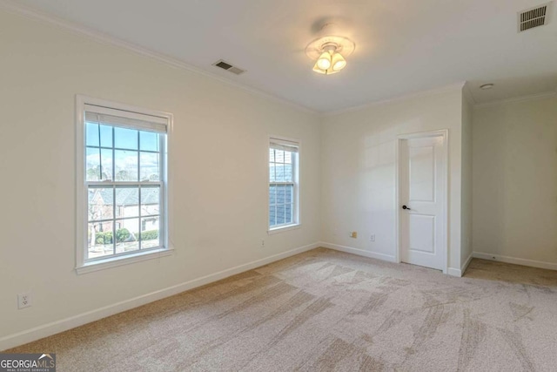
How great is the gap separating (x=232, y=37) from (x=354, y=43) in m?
1.21

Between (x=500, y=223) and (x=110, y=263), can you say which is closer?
(x=110, y=263)

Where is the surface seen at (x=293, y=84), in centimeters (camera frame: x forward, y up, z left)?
(377, 146, -22)

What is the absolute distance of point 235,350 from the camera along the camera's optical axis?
2068 millimetres

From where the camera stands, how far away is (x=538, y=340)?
7.17 feet

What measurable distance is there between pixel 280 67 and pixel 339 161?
95.3 inches

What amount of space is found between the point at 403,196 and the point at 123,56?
14.1ft

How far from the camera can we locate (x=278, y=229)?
446cm

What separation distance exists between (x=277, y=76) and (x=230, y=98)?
0.73 meters

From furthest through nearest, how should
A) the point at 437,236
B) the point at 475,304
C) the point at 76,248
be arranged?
the point at 437,236 > the point at 475,304 > the point at 76,248

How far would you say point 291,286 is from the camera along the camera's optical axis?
3332 mm

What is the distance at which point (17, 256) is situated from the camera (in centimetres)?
211

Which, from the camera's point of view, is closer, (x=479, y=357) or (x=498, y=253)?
(x=479, y=357)

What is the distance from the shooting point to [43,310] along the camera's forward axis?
7.29 feet

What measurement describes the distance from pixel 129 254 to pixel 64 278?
1.81 ft

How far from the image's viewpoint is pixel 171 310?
270 centimetres

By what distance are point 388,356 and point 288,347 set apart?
77 cm

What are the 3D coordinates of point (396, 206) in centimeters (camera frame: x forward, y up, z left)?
(431, -35, -195)

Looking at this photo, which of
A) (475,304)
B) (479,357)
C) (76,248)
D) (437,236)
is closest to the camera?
(479,357)

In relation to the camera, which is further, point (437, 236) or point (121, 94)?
point (437, 236)

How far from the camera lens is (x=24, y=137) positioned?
214cm

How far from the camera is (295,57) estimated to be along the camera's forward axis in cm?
292

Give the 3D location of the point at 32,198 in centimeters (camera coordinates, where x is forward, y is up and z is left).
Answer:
(218, -10, 205)
